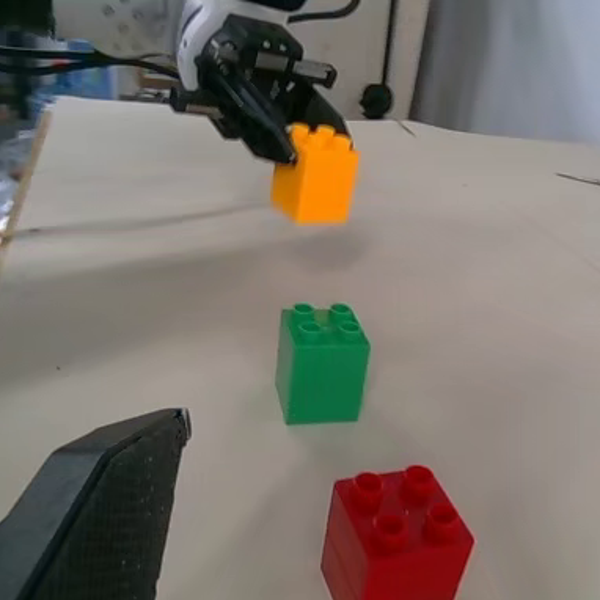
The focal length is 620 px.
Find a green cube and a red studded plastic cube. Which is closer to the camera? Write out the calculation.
Green cube: pixel (322, 368), depth ~ 24.7 cm
Red studded plastic cube: pixel (399, 542), depth ~ 16.1 cm
Depths: 16.1 < 24.7
Closer: red studded plastic cube
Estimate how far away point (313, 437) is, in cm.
25.4
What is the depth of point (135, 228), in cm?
39.0
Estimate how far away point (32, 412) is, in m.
0.24
